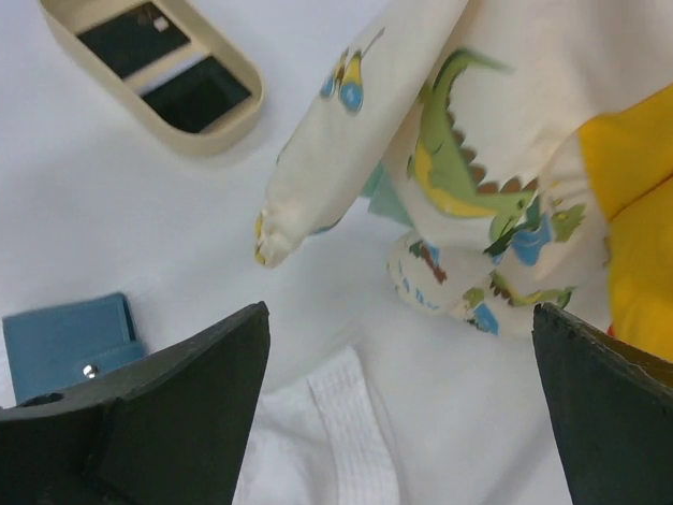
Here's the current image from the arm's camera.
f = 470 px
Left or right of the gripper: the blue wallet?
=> left
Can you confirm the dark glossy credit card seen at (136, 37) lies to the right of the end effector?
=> no
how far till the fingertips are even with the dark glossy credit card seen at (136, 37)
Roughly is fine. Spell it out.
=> thirty-four centimetres
